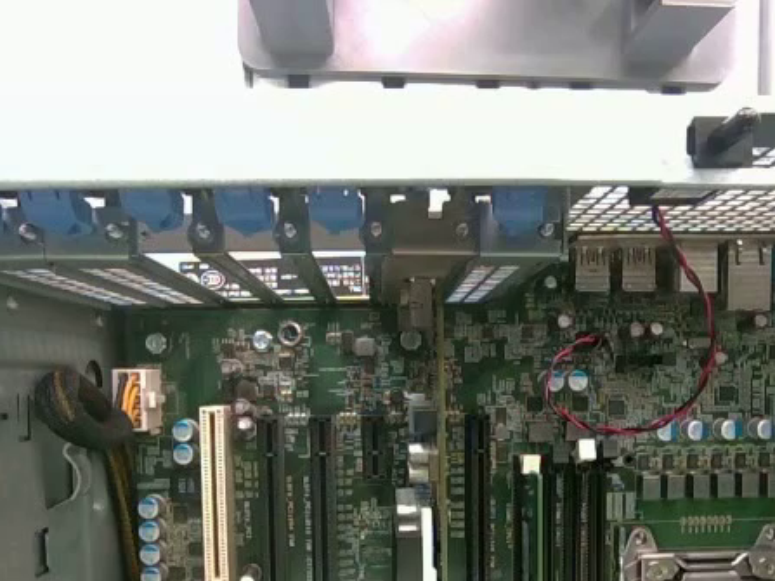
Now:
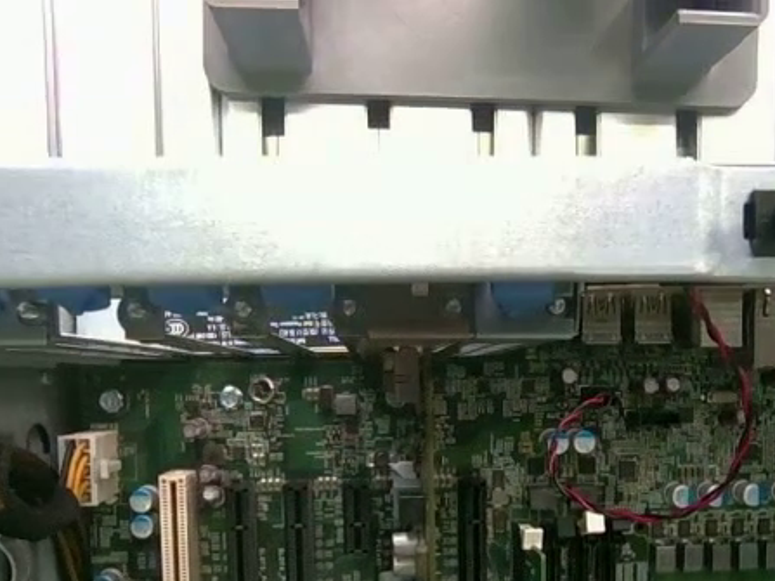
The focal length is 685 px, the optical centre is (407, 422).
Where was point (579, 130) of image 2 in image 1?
hidden
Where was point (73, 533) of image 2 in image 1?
[122, 457]
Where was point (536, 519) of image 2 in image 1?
[534, 450]
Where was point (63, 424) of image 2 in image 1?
[113, 362]
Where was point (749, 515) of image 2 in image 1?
[727, 450]
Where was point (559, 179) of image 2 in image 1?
[540, 108]
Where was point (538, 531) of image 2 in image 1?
[536, 457]
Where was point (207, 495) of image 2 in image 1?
[241, 425]
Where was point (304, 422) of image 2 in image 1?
[327, 363]
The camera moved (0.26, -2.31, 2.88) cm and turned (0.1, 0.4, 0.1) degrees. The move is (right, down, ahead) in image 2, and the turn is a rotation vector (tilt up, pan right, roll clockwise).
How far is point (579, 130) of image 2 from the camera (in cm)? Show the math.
Same point in image 1: hidden, so can't triangulate
Estimated depth ≈ 26.3 cm
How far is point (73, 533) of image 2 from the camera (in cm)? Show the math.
Same point in image 1: (122, 457)
Lens distortion: small
With the camera's turn undone = (122, 457) rotated by (-0.1, -0.4, -0.1) degrees = (116, 459)
Shift in y = 459 − 533 = -74 px
Pixels from centre = 459 − 422 = 37 px
Depth = (focal length × move down − pixels from centre × move ahead) / shift = (685 × (-2.31) − 37 × 2.88) / (-74) = (-1582.35 − 106.56) / (-74) = -1688.91 / (-74) = 22.8 cm
